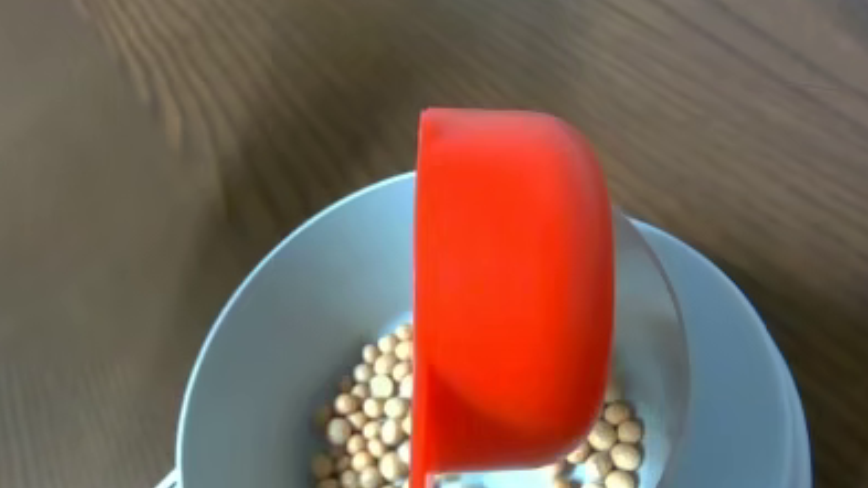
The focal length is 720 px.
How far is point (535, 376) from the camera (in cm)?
9.8
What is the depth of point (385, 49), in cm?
36.6
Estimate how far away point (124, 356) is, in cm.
32.8
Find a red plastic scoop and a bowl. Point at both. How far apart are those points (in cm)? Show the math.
Red plastic scoop: pixel (513, 230), depth ≈ 10.0 cm
Bowl: pixel (321, 296), depth ≈ 20.3 cm
Difference across the image ≈ 3.9 cm
Depth difference = 20.3 - 10.0 = 10.3 cm
Total distance = sqrt(difference across the image^2 + depth difference^2) = sqrt(3.9^2 + 10.3^2) = 11.0 cm
